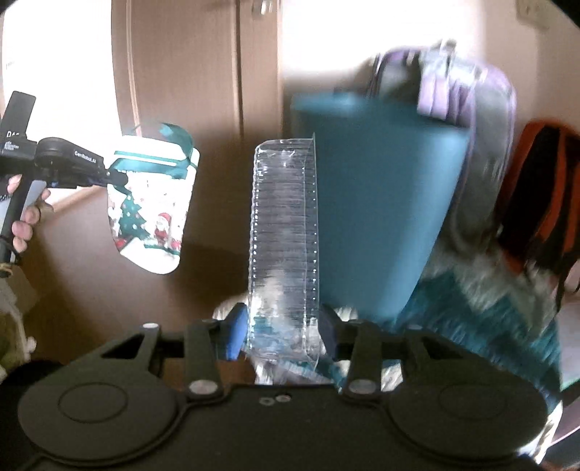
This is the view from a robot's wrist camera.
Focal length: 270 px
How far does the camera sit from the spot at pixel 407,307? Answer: 40.0 cm
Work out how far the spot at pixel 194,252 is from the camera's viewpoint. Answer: 113.7 cm
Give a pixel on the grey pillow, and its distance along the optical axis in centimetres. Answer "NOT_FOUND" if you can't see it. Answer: NOT_FOUND
